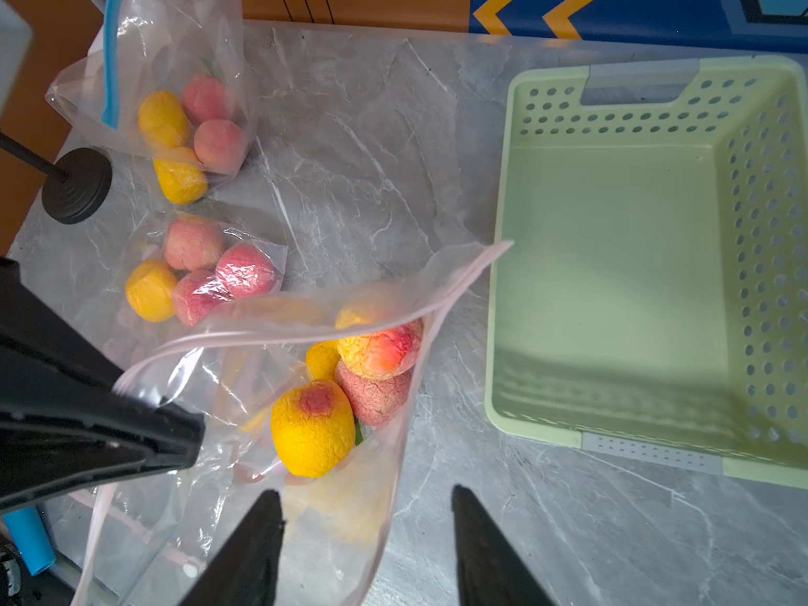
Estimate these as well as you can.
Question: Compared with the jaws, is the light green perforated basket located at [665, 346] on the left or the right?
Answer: Right

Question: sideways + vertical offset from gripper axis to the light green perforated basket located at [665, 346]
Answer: 26.4 cm to the right, then 8.1 cm down

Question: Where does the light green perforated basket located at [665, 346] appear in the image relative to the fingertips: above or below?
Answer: Above

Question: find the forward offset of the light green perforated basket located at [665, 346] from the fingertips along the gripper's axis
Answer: 20.6 cm

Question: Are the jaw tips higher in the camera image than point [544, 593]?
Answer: Yes

